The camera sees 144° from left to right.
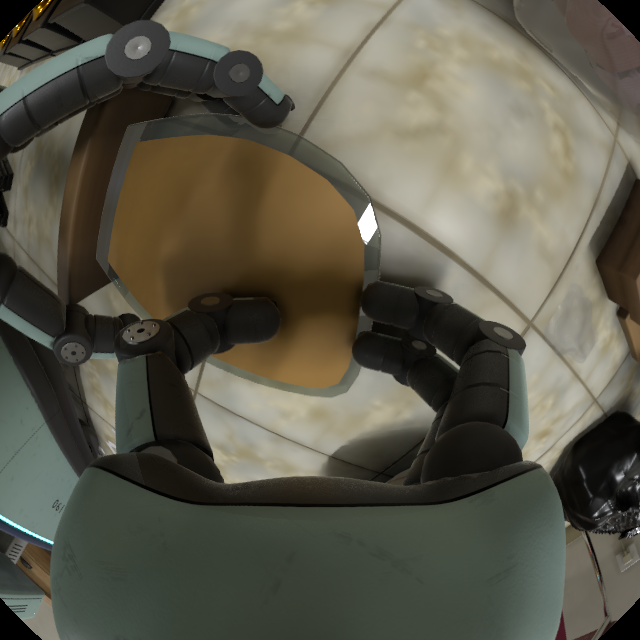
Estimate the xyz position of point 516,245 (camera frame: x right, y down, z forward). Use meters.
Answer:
(0.127, -0.048, 0.126)

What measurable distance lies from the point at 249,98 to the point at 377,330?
14.6 cm

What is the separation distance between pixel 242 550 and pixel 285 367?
0.143 m

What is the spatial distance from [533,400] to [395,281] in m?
0.185

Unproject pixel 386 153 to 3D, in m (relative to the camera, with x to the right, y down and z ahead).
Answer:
(0.037, -0.092, 0.117)

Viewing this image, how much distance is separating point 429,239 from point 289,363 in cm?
11.4

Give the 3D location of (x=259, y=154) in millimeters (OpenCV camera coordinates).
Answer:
(-29, -80, 104)

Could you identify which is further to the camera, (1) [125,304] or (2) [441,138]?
(1) [125,304]

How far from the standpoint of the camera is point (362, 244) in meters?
0.126

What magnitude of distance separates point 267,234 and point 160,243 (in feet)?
0.211

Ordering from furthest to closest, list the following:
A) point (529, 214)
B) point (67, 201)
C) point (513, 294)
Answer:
point (513, 294) → point (529, 214) → point (67, 201)

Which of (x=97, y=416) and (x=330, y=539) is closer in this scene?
(x=330, y=539)

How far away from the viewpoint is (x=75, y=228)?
0.300ft

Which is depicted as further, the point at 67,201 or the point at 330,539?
the point at 67,201

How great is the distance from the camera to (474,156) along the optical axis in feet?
0.357

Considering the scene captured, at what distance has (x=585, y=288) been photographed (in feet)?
0.410

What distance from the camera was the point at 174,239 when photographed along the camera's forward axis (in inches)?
4.77

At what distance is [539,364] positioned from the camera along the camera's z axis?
6.17 inches

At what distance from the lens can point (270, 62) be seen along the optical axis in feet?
0.316

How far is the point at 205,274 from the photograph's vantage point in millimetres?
131

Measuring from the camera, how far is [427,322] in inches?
4.31

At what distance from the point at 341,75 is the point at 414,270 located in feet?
0.419

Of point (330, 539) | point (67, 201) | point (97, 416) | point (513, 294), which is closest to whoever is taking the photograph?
point (330, 539)
